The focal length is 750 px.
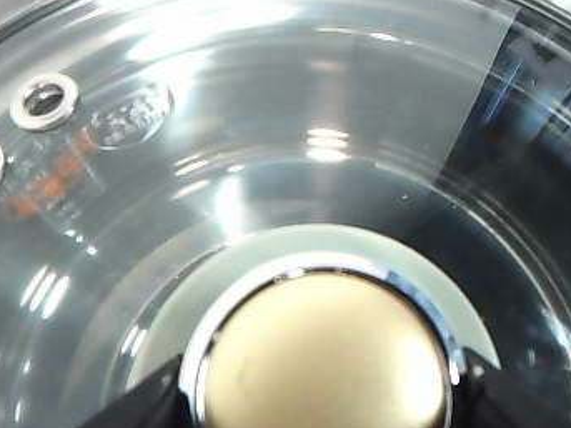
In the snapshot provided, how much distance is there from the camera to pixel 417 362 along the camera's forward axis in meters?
0.11

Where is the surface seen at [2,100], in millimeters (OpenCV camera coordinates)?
(-72, -29, 198)

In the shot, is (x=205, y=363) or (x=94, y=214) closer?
(x=205, y=363)

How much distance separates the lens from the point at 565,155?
0.20 m

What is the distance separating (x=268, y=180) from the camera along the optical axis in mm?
213

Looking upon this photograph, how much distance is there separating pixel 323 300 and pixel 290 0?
120mm

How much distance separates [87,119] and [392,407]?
0.13 metres

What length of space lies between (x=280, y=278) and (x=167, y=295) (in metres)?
0.10

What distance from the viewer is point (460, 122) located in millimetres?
213

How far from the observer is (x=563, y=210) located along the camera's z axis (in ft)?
0.68

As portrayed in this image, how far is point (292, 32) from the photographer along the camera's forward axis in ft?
0.68

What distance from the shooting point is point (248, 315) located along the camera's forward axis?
0.366ft

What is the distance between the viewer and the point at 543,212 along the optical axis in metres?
0.21

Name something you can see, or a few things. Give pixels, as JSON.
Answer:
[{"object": "clear lid", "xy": [112, 257]}]

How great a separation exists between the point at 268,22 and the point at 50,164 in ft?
0.23

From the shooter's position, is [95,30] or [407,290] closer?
[407,290]

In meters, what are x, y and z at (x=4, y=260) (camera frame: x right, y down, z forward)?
(-0.073, 0.012, 0.201)

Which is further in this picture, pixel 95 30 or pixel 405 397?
pixel 95 30
